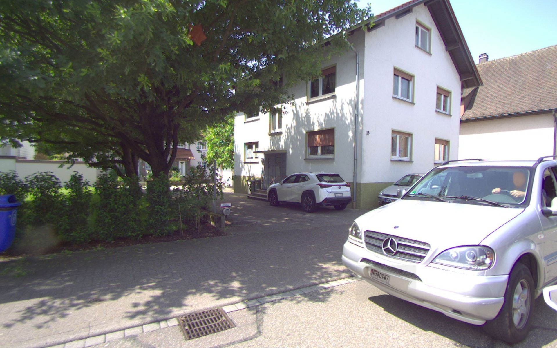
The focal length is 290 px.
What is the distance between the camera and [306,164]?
1427 cm

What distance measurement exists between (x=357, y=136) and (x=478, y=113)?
13.5m

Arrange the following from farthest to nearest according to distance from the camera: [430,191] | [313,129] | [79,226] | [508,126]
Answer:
[508,126] → [313,129] → [79,226] → [430,191]

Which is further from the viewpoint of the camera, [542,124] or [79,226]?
[542,124]

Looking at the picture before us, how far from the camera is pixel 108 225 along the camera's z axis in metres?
5.62

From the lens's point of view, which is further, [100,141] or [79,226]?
[100,141]

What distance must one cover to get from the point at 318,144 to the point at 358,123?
248 cm

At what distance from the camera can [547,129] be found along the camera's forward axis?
56.7 feet

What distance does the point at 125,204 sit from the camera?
5.80 m

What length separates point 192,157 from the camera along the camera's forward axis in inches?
1590

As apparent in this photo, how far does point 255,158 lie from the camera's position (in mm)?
19233

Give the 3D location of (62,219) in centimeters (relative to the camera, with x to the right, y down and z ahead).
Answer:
(-399, 77, 522)

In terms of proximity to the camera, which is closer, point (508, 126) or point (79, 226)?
point (79, 226)

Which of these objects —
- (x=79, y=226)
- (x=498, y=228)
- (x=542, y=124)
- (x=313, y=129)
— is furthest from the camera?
(x=542, y=124)

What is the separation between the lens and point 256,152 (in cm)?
1903

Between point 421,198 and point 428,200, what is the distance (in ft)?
0.47

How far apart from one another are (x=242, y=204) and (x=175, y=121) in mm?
4524

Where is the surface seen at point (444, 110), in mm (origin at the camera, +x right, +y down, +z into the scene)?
(9770, -3741, 16985)

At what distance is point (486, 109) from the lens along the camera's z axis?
64.6ft

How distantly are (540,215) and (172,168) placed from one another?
3594cm

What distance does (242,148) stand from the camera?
807 inches

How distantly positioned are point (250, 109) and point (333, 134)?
12.9 ft

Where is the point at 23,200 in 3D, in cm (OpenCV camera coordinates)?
(-452, 41, 503)
